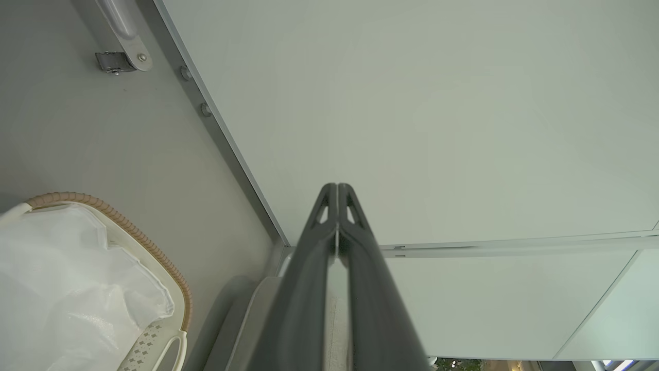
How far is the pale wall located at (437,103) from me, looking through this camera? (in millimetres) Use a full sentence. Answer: From the viewpoint of this photo, the pale wall located at (437,103) is 535 mm away.
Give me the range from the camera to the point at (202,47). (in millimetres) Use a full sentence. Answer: The point at (202,47) lies at roughly 538 mm from the camera.
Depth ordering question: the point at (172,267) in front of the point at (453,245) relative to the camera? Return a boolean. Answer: True
